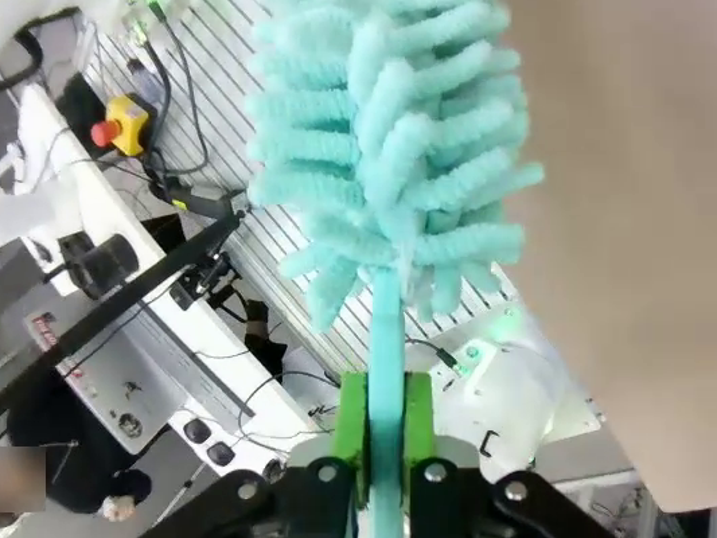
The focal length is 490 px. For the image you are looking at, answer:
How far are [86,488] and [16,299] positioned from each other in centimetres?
148.0

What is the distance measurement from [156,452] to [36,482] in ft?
3.48

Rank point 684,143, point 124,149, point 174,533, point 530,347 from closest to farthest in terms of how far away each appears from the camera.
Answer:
point 174,533 → point 684,143 → point 530,347 → point 124,149

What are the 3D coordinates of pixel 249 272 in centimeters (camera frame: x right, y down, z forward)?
(-18.8, 0.5, 82.7)

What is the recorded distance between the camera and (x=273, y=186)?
0.11 m

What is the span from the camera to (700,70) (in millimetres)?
242

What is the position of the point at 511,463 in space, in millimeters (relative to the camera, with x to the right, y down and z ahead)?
(170, 215, 491)

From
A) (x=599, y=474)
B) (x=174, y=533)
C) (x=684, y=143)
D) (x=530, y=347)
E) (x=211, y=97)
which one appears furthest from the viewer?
(x=599, y=474)

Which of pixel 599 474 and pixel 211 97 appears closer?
pixel 211 97

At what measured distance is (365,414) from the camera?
0.12 m

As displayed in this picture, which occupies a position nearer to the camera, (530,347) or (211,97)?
(530,347)

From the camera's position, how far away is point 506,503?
88 millimetres

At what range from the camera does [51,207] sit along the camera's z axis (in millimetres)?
712

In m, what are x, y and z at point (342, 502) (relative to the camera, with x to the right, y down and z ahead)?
(-0.004, 0.048, 0.092)

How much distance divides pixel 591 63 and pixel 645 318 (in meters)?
0.21

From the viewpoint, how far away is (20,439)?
4.309ft

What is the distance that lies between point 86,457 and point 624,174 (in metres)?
1.71

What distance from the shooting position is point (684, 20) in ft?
0.76

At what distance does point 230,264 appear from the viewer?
33.12 inches

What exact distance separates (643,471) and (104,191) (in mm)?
891

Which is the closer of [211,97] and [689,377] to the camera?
[689,377]

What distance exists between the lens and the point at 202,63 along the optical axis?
0.64m

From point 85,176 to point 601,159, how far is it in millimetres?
803
